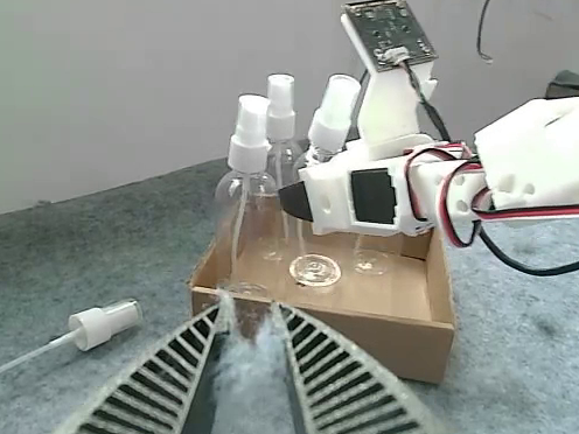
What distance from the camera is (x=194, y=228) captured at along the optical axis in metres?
0.46

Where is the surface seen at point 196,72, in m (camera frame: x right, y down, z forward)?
(-0.096, -0.148, 0.544)

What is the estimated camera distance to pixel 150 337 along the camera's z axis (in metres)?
0.33

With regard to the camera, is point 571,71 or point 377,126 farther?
point 571,71

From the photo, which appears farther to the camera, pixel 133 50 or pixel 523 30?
pixel 523 30

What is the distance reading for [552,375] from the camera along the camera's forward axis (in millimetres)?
325

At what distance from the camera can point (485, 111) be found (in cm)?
93.6

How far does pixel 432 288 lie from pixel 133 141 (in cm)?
32.1

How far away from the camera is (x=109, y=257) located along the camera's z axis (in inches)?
16.11

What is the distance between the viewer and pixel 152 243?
43.4 cm

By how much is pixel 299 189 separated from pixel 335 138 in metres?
0.05

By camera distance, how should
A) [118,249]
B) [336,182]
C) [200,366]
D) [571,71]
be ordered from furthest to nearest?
[571,71], [118,249], [336,182], [200,366]

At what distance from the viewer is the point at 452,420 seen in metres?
0.29

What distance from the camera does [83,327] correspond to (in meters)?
0.30

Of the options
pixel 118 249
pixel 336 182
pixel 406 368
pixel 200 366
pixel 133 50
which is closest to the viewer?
pixel 200 366

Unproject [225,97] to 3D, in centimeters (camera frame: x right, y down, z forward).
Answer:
(-7.0, -13.1, 58.2)

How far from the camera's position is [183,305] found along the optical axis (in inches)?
14.24

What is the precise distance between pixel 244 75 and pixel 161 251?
254 millimetres

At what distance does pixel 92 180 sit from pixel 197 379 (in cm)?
44.3

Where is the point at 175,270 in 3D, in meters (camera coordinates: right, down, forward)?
(-0.088, 0.041, 0.400)

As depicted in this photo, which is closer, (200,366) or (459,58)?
(200,366)

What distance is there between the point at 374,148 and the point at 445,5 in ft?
1.88

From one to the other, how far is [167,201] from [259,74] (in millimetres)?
196
